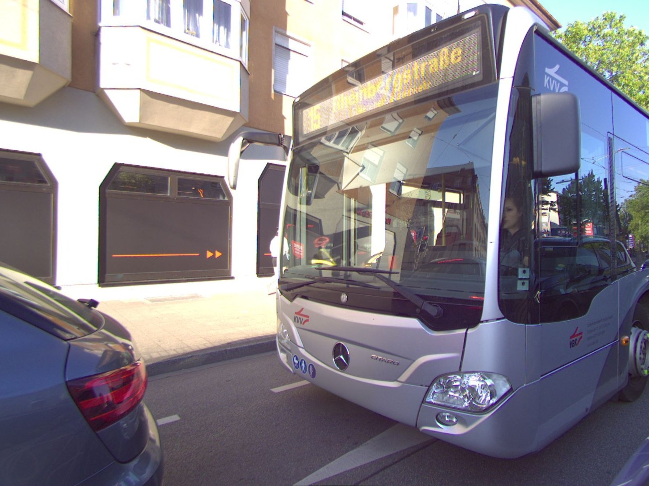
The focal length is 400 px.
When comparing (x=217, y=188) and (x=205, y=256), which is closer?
(x=205, y=256)

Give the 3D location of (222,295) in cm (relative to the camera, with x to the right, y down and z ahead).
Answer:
(-229, 114, 911)

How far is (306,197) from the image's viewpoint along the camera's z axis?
14.0 ft

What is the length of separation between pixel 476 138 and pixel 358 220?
7.51ft

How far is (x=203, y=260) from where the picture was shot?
31.9 ft

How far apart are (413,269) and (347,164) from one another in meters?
1.06

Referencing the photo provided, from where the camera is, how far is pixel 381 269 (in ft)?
9.66

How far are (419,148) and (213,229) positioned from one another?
772 cm

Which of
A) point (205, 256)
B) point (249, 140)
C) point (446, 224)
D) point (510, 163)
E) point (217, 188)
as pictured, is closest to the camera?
point (510, 163)

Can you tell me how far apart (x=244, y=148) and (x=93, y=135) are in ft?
18.6

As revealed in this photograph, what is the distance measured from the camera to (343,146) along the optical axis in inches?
137

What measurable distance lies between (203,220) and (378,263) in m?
7.15

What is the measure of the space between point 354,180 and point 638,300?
3.38 metres

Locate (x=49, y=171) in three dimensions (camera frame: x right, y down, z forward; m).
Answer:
(-5.18, -1.29, 7.73)

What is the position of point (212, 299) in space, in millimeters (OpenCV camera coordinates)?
(-2368, 1156, 8662)

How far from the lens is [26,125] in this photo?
293 inches

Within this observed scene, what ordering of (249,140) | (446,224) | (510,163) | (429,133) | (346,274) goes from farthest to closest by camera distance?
(446,224), (249,140), (346,274), (429,133), (510,163)

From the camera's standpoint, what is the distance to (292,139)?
409 centimetres

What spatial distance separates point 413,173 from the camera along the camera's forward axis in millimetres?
2980

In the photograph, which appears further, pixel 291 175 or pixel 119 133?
pixel 119 133

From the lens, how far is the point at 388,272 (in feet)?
10.1

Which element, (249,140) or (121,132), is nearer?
(249,140)

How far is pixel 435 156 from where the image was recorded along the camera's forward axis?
9.19 ft
